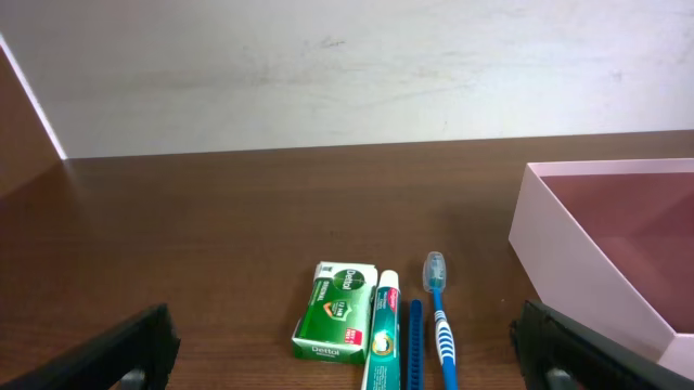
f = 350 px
### If the gripper's fingertips can go 58cm, is the blue-and-white plastic toothbrush at (x=435, y=265) close enough to reach in a straight line? Answer in JSON.
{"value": true}

### Can you tell me whether the green Dettol soap box at (x=331, y=332) is within 10cm of the gripper's fingertips in a straight line? Answer in JSON.
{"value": false}

### In this photo, is the gripper on the right or the left side of the toothpaste tube at (x=382, y=372)? Answer in JSON.
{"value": "left"}

### To increase the distance from the toothpaste tube at (x=382, y=372), which vertical direction in the image should the gripper take? Answer in JSON.
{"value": "up"}

